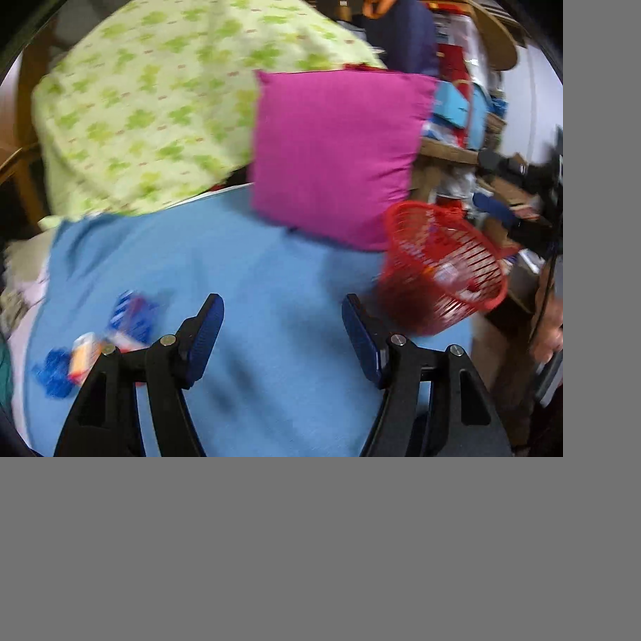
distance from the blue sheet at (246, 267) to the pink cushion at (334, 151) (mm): 260
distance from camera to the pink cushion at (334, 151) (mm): 326
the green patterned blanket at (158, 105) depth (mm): 678
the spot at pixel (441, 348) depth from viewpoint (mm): 250
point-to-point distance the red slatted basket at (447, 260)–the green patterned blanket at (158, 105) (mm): 1102
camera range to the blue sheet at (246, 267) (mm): 401
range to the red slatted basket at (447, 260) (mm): 328
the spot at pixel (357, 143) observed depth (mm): 302
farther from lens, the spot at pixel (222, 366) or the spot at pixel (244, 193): spot at pixel (244, 193)
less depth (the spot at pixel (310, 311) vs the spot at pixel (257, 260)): spot at pixel (310, 311)
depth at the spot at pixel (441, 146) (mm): 385
